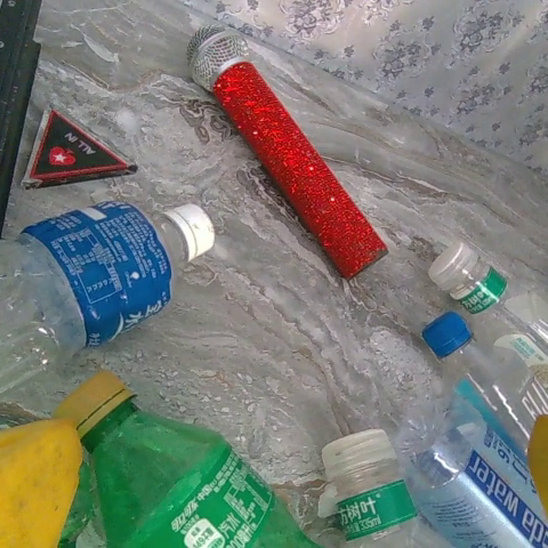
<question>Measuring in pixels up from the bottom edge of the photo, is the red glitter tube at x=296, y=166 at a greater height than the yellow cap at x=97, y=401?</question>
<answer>yes</answer>
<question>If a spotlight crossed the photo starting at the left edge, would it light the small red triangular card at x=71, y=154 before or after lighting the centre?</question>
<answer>before</answer>
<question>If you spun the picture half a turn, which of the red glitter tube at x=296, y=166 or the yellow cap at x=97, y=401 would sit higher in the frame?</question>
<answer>the yellow cap</answer>
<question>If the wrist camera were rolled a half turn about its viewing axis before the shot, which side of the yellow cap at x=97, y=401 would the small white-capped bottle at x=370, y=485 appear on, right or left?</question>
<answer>left</answer>
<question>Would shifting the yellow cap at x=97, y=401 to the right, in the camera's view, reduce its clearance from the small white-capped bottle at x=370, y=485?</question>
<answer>yes</answer>
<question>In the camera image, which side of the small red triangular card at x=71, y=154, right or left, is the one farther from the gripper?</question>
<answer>left</answer>
